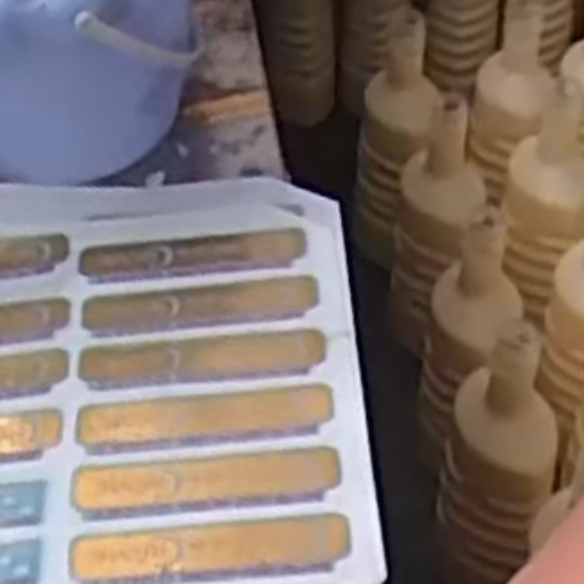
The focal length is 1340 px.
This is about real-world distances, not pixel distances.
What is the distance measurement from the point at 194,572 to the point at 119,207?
0.186 m

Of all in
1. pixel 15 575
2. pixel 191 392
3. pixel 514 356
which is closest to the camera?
pixel 15 575

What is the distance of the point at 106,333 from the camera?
0.523 metres

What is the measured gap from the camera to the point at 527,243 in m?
1.169

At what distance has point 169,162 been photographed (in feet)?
1.939

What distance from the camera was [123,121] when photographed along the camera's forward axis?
1.885ft

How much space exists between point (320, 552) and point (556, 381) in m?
0.643

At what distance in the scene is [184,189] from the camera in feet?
1.890

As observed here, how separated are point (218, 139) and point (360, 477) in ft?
0.646

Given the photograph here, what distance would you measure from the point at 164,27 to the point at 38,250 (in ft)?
0.345

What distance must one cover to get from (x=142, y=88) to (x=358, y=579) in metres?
0.222

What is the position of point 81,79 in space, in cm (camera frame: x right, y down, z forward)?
(-8.4, -8.4, 53.1)

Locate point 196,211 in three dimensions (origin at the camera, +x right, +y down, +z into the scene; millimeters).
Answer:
(-40, -34, 565)

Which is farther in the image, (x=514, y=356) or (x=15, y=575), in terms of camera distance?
(x=514, y=356)

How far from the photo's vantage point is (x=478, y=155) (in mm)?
1237

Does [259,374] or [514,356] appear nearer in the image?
[259,374]

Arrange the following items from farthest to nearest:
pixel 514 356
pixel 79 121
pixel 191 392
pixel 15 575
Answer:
1. pixel 514 356
2. pixel 79 121
3. pixel 191 392
4. pixel 15 575

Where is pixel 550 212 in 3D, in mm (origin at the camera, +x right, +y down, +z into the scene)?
(214, -66, 1120)

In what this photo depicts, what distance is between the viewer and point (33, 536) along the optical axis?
0.458 m

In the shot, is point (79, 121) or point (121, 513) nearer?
point (121, 513)

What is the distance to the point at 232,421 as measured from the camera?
0.491m

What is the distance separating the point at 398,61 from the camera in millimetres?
1155

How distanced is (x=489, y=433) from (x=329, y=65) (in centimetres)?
65.9
